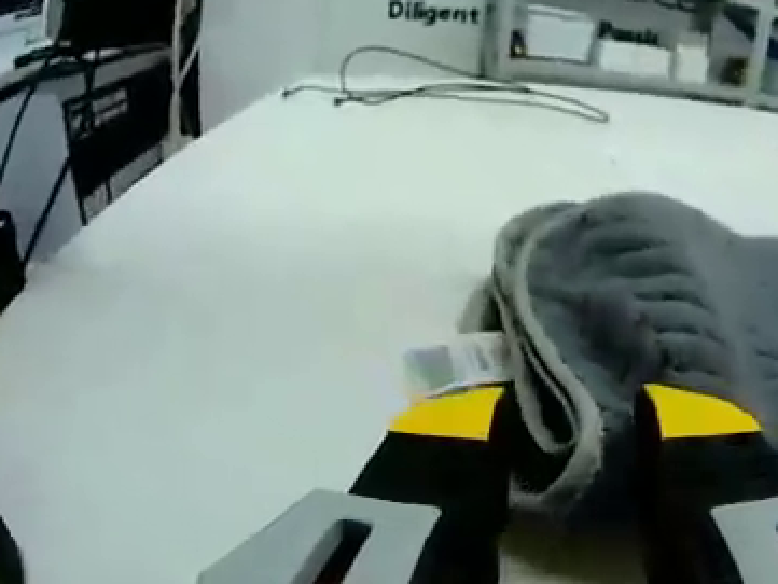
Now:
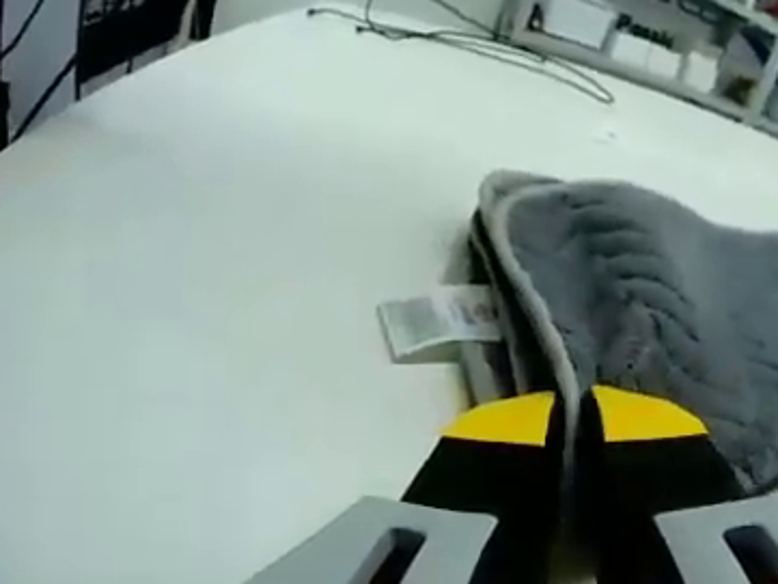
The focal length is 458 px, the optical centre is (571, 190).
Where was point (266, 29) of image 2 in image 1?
[244, 122]
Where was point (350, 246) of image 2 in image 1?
[357, 362]
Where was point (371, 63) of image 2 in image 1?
[356, 134]
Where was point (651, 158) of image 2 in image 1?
[660, 173]
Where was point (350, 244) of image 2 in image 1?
[356, 359]
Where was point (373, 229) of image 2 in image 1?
[379, 336]
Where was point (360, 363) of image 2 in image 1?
hidden
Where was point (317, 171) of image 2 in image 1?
[312, 278]
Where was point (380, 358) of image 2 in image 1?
hidden
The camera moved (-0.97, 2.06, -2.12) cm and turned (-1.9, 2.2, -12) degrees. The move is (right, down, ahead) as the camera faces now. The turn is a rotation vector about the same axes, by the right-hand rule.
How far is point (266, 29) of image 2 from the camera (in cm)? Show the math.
In image 1: (244, 122)
Lens distortion: too large to triangulate
Depth ≈ 47.7 cm
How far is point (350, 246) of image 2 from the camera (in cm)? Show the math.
In image 1: (357, 362)
Lens distortion: too large to triangulate
Depth ≈ 18.6 cm
